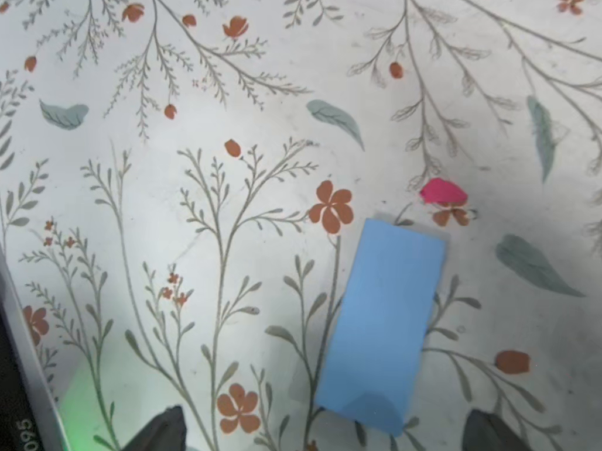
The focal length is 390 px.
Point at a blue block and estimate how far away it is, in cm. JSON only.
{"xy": [372, 361], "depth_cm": 12.6}
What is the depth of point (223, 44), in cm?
18.8
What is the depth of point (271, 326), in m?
0.147
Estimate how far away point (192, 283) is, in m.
0.156
